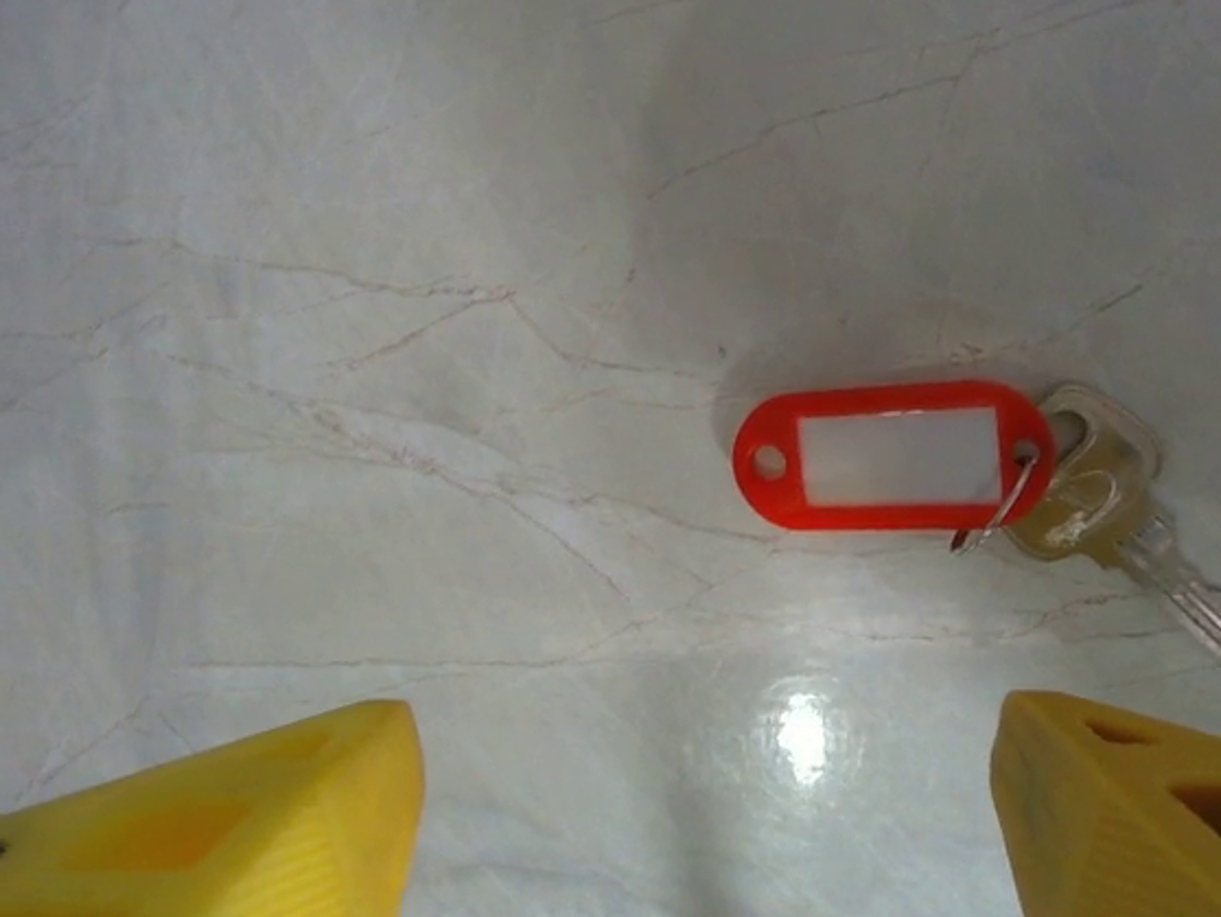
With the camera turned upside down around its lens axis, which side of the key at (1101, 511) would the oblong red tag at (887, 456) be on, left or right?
Right
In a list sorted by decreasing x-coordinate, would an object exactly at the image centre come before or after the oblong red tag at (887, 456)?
After
